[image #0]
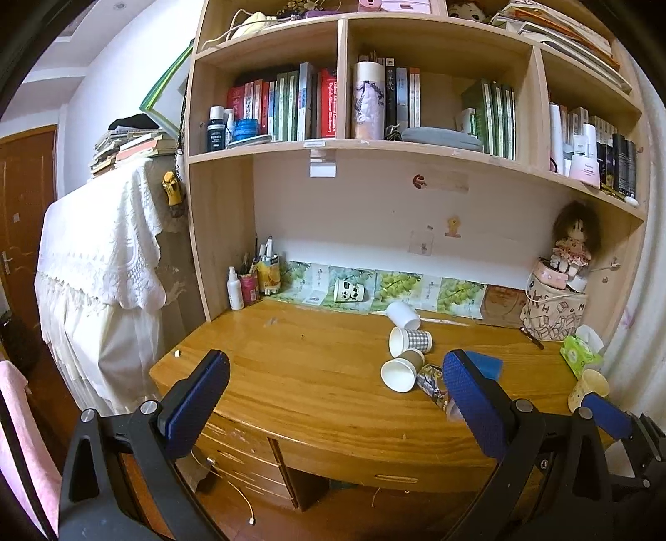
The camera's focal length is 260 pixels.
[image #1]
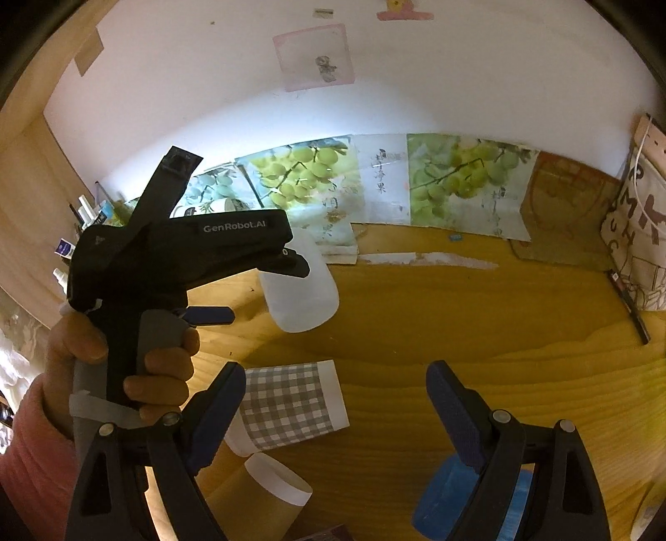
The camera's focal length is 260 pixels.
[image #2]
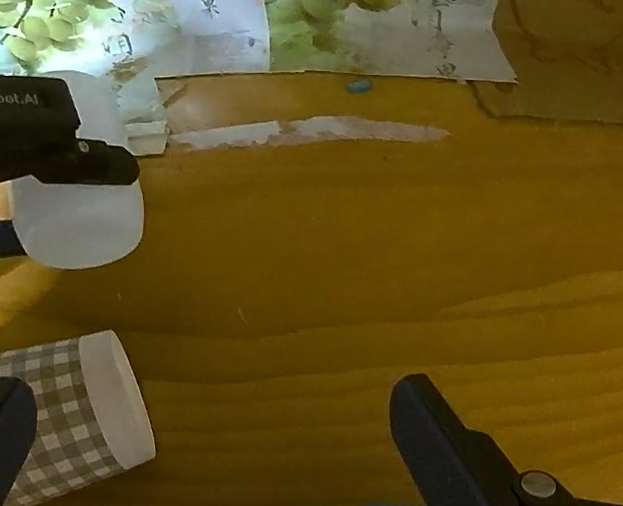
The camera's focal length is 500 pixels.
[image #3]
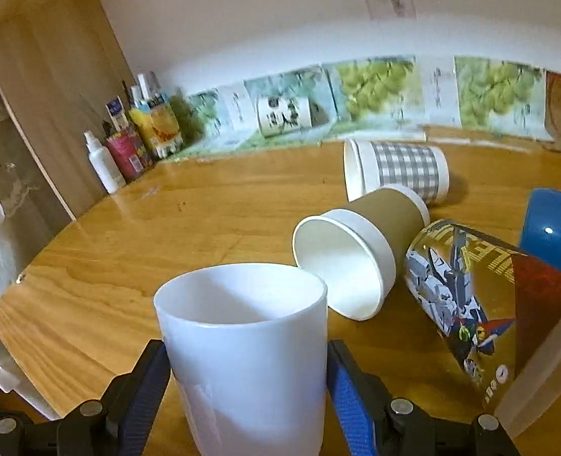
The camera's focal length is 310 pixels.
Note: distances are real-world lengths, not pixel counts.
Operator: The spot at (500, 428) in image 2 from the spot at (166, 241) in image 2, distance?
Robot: Looks like 174 mm.
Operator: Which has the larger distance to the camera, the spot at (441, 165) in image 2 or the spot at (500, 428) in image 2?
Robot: My answer is the spot at (441, 165) in image 2.
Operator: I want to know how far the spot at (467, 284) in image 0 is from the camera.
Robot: About 718 mm.
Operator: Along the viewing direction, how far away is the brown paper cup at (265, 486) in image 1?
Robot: Roughly 123 mm from the viewpoint.
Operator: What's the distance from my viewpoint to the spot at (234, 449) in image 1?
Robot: Roughly 143 mm.
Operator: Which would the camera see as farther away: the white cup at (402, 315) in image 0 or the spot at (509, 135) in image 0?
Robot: I'd go with the white cup at (402, 315) in image 0.
